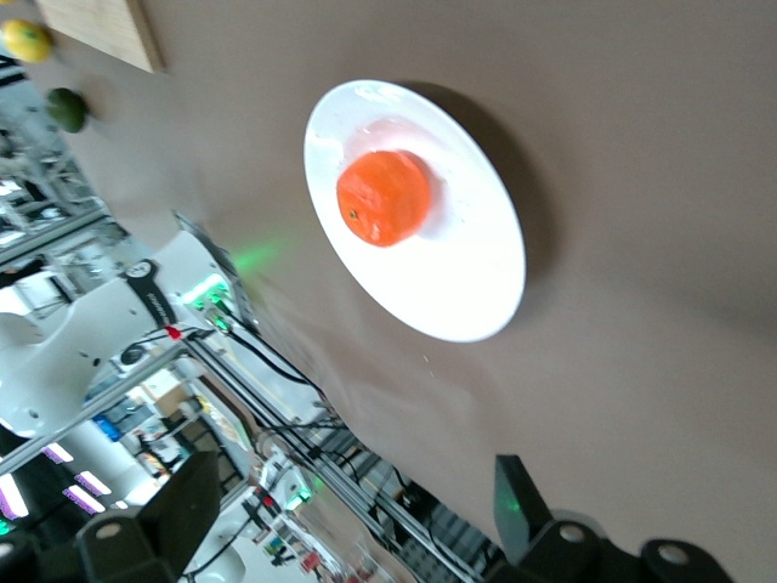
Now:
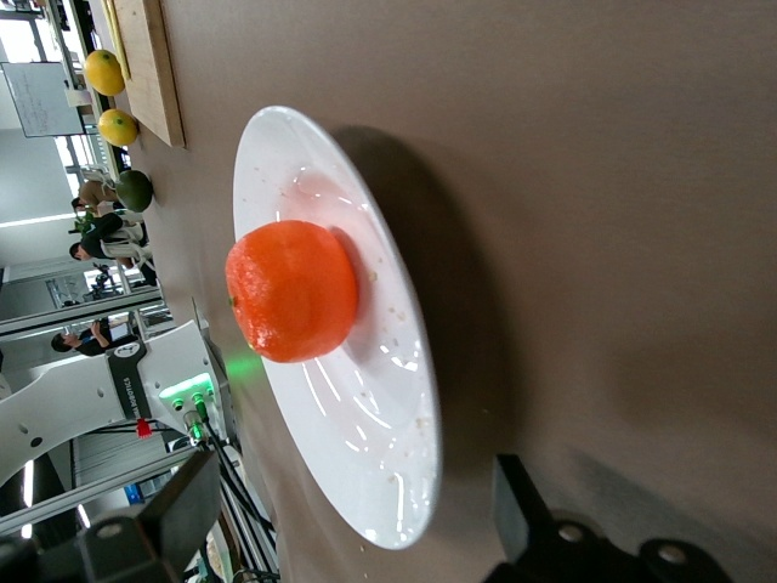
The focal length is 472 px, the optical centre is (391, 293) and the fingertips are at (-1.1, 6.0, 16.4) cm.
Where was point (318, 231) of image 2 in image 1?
[399, 156]
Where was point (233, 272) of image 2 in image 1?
[352, 194]
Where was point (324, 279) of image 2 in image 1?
[415, 189]
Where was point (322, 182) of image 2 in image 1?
[397, 123]
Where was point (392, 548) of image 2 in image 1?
[475, 340]
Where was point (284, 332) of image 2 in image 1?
[396, 227]
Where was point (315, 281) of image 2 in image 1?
[411, 191]
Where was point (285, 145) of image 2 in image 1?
[374, 101]
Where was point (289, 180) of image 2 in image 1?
[366, 122]
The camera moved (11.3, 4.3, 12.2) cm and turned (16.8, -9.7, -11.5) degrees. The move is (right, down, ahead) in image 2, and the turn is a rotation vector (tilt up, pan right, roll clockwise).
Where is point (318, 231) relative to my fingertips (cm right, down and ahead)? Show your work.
In image 1: (399, 156)
Lens distortion: small
Without the rotation = (399, 156) rotated by (-16.8, 9.7, 11.5) degrees = (491, 308)
Shift in x = 491 - 318 = 173 px
Pixels from centre = 491 - 391 = 100 px
Depth = (focal length * move right - pixels from centre * move ahead) / shift = (472 * 11.3 - 100 * 12.2) / 173 = (5333.6 - 1220) / 173 = 4113.6 / 173 = 23.8 cm
Right of the camera = (x - centre x) * depth / focal length = (318 - 391) * 23.8 / 472 = -3.7 cm
Down from the camera = (y - centre y) * depth / focal length = (231 - 293) * 23.8 / 472 = -3.1 cm
Offset = (right, down, depth) - fingertips = (-3.7, -3.1, 23.8) - (-1.1, 6.0, 16.4) = (-2.6, -9.1, 7.4) cm
Would the fingertips close on that exact spot? no
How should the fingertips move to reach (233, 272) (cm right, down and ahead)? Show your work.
In image 1: (352, 194)
Lens distortion: small
Without the rotation = (352, 194) rotated by (-16.8, 9.7, 11.5) degrees = (439, 336)
Shift in x = 439 - 233 = 206 px
Pixels from centre = 439 - 391 = 48 px
Depth = (focal length * move right - pixels from centre * move ahead) / shift = (472 * 11.3 - 48 * 12.2) / 206 = (5333.6 - 585.6) / 206 = 4748 / 206 = 23.0 cm
Right of the camera = (x - centre x) * depth / focal length = (233 - 391) * 23.0 / 472 = -7.7 cm
Down from the camera = (y - centre y) * depth / focal length = (272 - 293) * 23.0 / 472 = -1.0 cm
Offset = (right, down, depth) - fingertips = (-7.7, -1.0, 23.0) - (-1.1, 6.0, 16.4) = (-6.6, -7.0, 6.6) cm
Would the fingertips close on that exact spot? no
